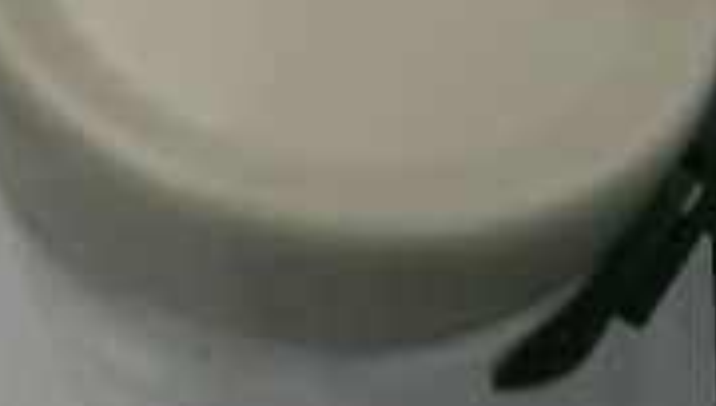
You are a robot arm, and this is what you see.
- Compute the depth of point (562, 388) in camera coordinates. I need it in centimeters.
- 24.8cm.
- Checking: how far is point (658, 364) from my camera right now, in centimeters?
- Point (658, 364) sits about 25.6cm away.
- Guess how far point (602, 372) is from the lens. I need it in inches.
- Maybe 9.9in.
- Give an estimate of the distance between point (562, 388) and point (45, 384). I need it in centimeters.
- Looks like 13.7cm.
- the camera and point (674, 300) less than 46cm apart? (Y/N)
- Y
